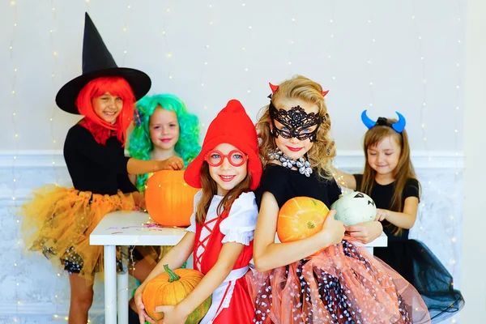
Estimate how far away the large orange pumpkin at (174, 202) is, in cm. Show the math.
Edges: (171, 170), (171, 227)
Real size: about 26.0 cm
Size in pixels = 227 - 170 = 57 px
Focal length: about 570 px
Distance = focal length * real size / size in pixels = 570 * 26.0 / 57 = 260.0 cm
